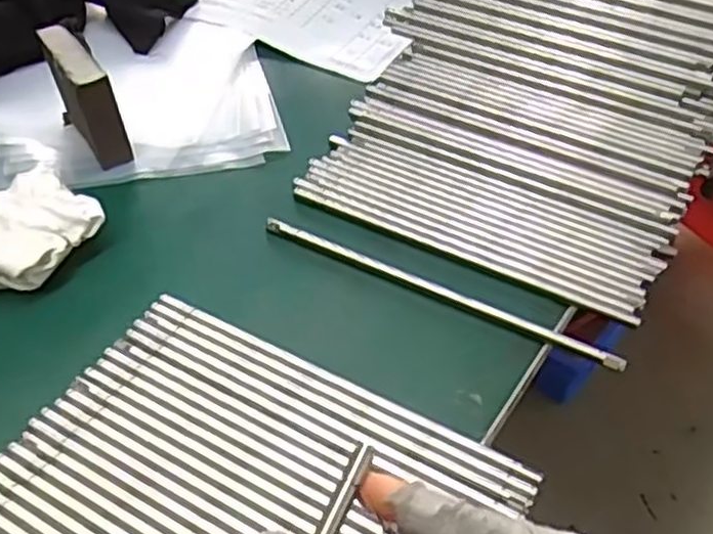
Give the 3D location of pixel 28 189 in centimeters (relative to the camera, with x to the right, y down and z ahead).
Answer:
(-21.7, -5.1, 50.9)

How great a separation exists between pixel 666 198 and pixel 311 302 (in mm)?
250

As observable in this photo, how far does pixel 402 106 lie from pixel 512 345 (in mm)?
227

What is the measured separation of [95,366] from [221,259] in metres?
0.107

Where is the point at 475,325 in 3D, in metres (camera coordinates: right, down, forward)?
(0.072, 0.035, 0.464)

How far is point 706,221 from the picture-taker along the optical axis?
136.2 cm

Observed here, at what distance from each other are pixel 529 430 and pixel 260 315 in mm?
800

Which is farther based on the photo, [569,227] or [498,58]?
[498,58]

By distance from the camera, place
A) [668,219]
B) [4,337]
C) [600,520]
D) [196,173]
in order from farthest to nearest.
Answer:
[600,520]
[196,173]
[668,219]
[4,337]

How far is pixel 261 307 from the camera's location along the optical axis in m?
0.469

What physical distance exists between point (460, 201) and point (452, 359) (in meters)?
0.133

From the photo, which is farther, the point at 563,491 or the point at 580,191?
the point at 563,491

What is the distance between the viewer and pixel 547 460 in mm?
1154

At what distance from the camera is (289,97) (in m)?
0.621

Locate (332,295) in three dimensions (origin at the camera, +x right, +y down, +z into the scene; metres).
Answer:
(-0.015, 0.017, 0.476)

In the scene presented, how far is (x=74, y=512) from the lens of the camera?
1.235ft

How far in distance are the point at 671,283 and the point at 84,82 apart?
117.1 cm

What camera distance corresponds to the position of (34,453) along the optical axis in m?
0.394

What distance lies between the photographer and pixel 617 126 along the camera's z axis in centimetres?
56.0

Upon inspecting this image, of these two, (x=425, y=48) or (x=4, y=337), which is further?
(x=425, y=48)

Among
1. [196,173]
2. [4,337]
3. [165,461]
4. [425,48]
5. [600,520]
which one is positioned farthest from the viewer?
[600,520]

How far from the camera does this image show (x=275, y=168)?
0.559 m

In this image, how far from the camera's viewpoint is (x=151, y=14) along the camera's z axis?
0.670m
